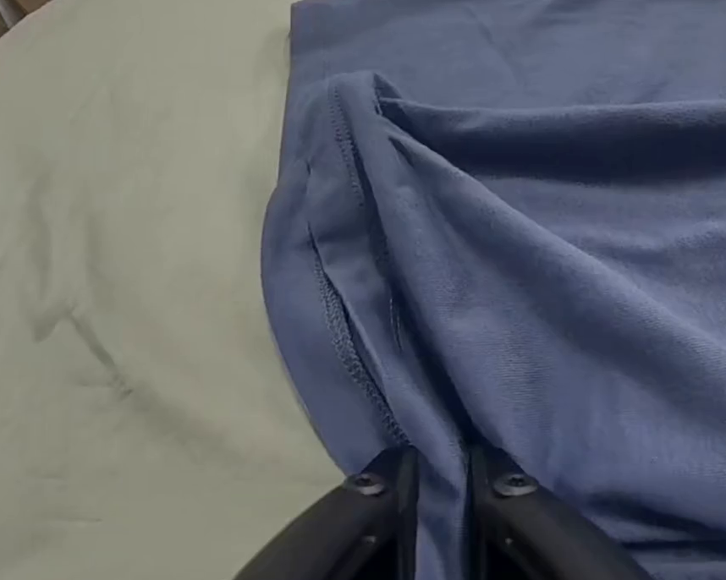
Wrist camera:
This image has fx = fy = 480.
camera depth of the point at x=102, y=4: 52.1 cm.
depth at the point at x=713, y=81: 17.7 cm.
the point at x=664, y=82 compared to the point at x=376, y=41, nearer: The point at x=664, y=82.
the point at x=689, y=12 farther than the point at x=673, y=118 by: 4.3 cm.
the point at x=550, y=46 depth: 21.2 cm.
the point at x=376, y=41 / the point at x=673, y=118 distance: 16.3 cm.
